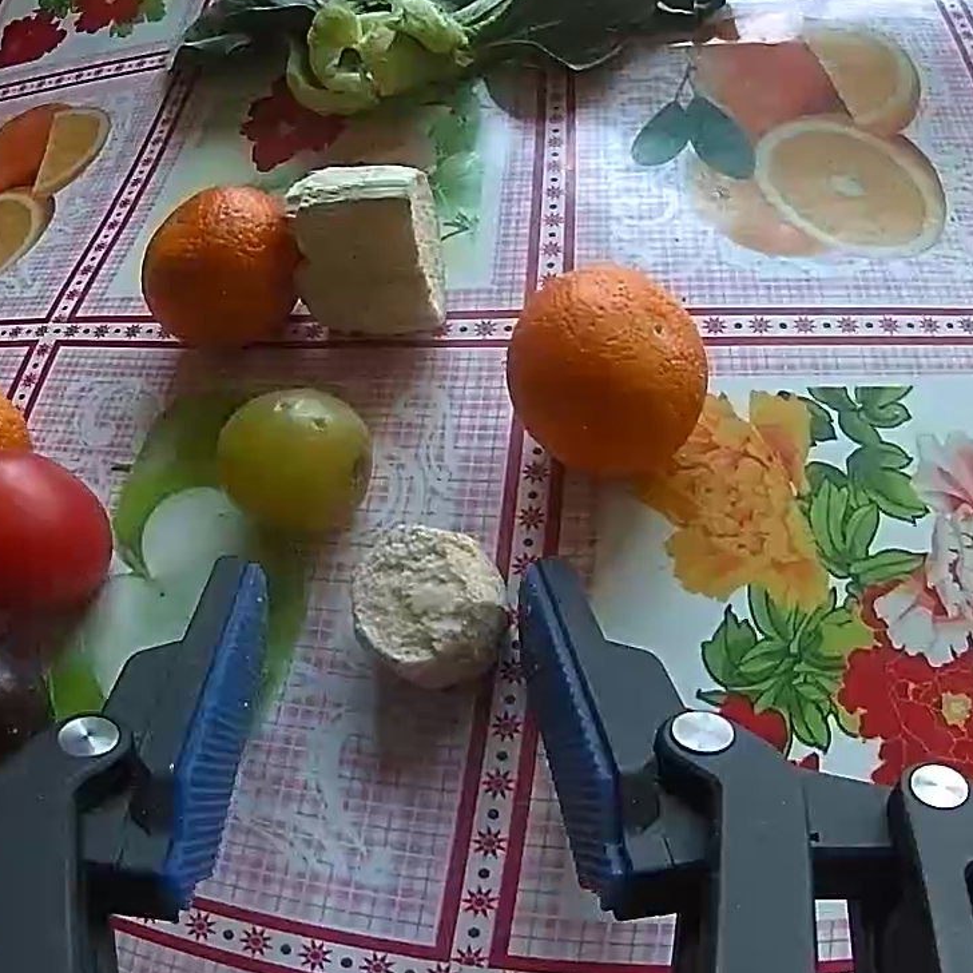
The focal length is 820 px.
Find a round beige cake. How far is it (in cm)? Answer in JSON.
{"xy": [431, 604], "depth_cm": 11.5}
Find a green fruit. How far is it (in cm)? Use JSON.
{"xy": [293, 456], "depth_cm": 13.4}
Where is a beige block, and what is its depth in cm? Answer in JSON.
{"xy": [369, 246], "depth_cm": 15.7}
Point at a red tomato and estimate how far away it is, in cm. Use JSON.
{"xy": [22, 528], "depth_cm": 13.3}
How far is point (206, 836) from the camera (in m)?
0.075
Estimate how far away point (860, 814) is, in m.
0.065
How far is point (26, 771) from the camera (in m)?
0.070
